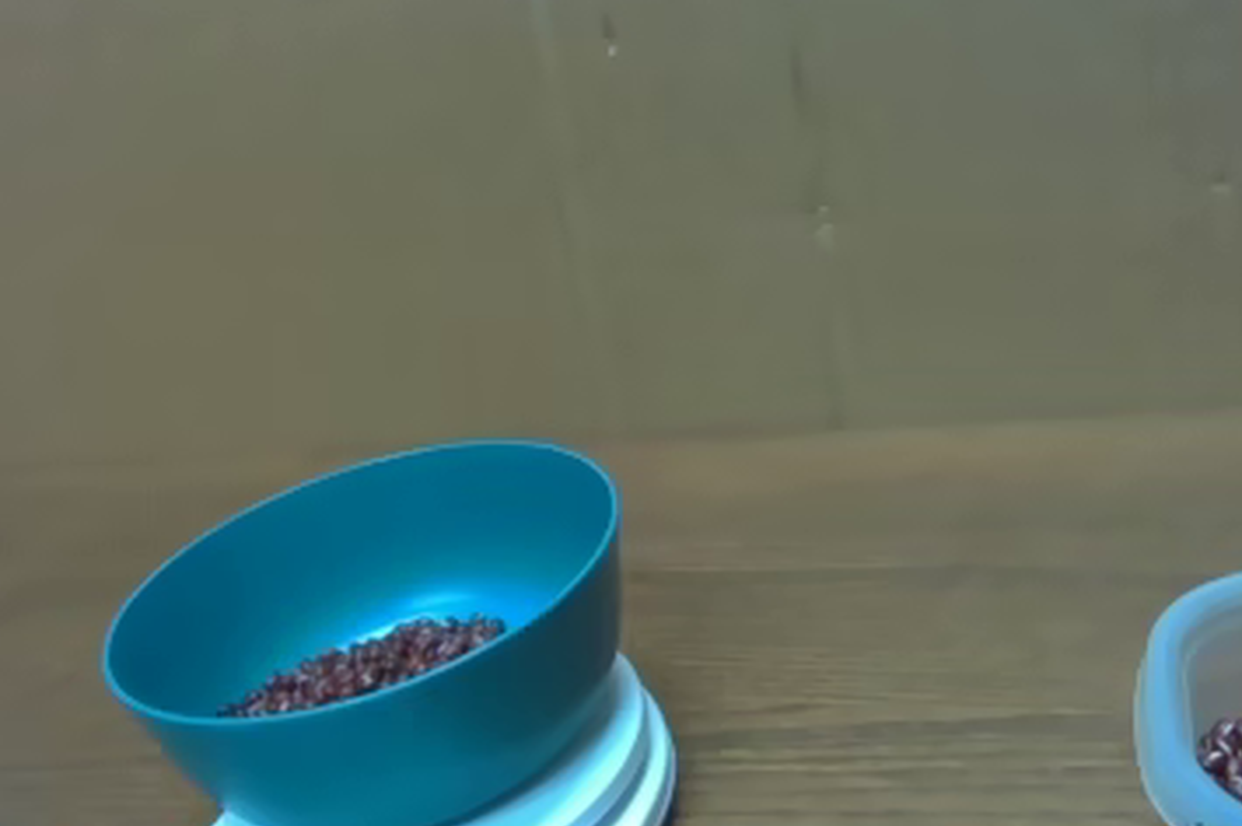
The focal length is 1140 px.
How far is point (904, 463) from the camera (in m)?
0.596
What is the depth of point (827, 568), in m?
0.517
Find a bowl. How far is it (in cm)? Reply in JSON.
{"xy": [460, 530], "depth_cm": 44.6}
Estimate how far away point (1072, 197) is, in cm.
56.0
